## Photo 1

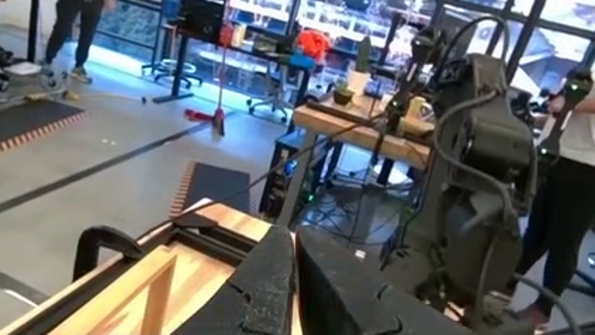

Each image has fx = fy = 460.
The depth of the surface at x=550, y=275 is 2.40 m.
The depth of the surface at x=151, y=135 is 3.82 m.
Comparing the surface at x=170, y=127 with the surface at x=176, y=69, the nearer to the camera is the surface at x=170, y=127.
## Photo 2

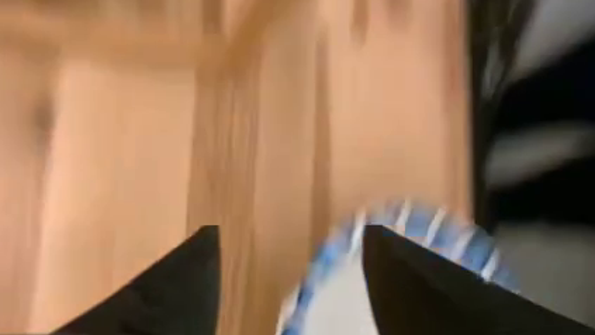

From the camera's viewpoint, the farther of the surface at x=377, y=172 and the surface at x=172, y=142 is the surface at x=377, y=172.
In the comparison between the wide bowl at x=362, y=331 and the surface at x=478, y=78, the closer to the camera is the wide bowl at x=362, y=331.
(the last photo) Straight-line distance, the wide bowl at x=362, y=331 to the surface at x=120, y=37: 0.25 m.
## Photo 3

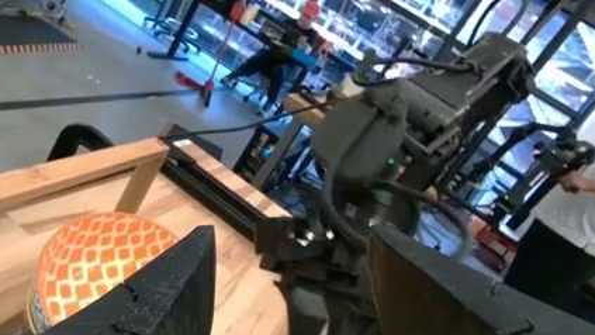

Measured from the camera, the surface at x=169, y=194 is 0.71 m away.
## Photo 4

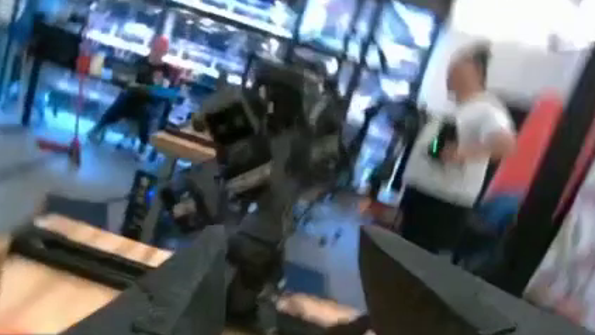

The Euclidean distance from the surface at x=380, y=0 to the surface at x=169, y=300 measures 4.89 m.
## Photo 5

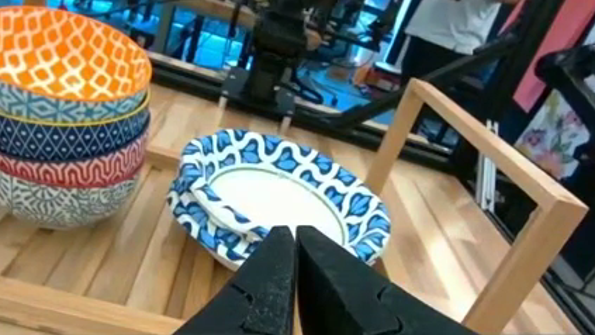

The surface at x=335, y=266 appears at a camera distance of 0.08 m.
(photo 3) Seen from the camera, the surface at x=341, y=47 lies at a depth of 4.53 m.
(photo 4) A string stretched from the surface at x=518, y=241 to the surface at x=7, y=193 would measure 3.22 m.
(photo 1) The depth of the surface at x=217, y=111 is 4.65 m.
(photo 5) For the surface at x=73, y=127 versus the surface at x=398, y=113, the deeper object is the surface at x=398, y=113.
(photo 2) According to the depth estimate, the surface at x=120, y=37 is 0.30 m from the camera.
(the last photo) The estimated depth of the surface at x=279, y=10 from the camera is 0.65 m.
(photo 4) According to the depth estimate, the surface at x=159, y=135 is 2.04 m from the camera.
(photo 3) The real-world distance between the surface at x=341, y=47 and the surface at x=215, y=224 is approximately 4.06 m.
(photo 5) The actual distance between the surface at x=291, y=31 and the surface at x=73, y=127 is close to 0.47 m.
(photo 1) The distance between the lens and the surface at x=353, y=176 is 3.38 m.
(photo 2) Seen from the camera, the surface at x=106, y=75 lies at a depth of 0.29 m.
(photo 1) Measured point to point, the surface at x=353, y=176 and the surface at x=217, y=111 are 1.88 m apart.
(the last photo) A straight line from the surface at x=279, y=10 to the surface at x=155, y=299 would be 0.47 m long.
